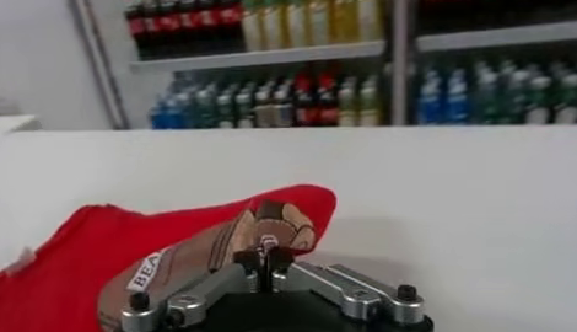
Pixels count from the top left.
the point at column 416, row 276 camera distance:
0.297 m
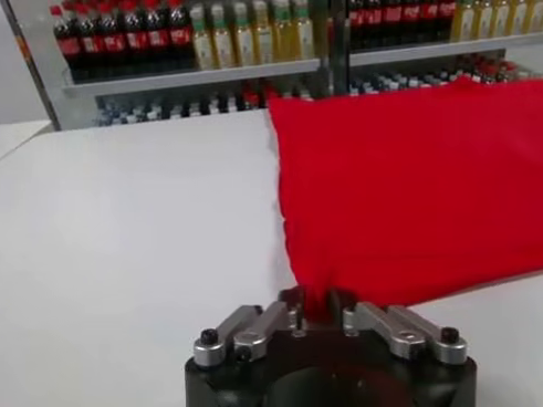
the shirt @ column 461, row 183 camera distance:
0.331 m
